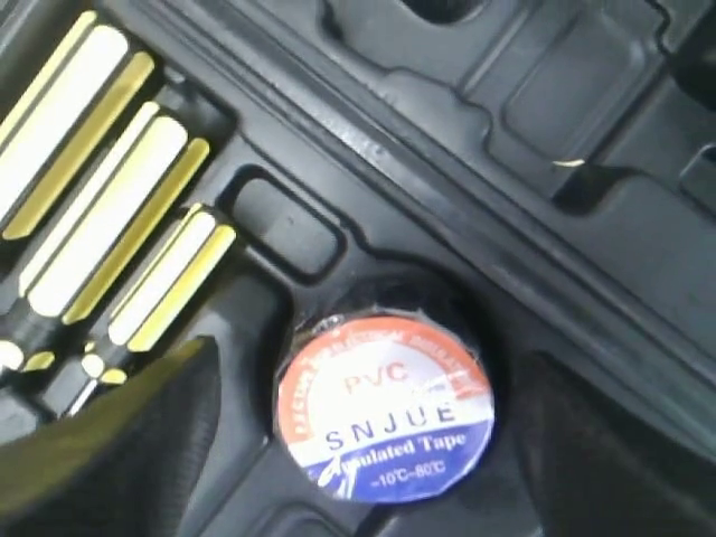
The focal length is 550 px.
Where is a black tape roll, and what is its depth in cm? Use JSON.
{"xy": [383, 420], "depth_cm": 12.8}
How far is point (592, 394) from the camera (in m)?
0.097
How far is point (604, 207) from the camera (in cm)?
12.5
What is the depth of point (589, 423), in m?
0.089
